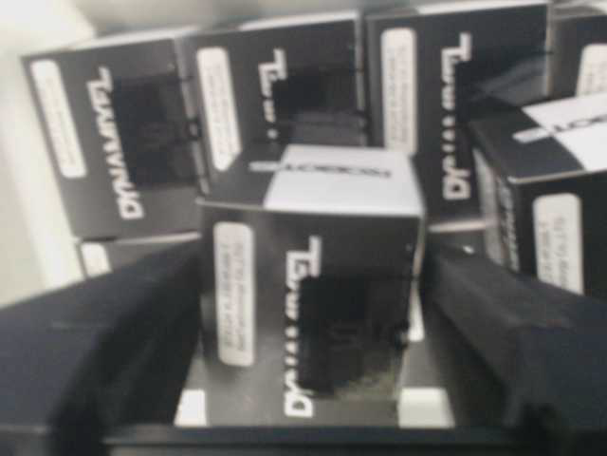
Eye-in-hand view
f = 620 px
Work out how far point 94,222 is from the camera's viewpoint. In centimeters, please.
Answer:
18.6 cm
